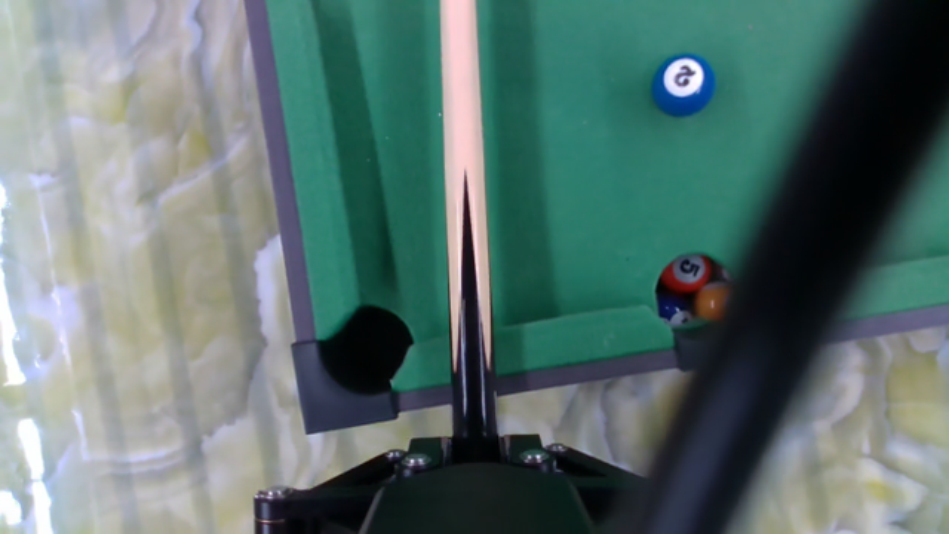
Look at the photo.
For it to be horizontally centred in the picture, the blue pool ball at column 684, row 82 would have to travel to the left.
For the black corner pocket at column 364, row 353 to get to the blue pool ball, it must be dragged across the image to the right.
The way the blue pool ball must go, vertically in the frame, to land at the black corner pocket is down.
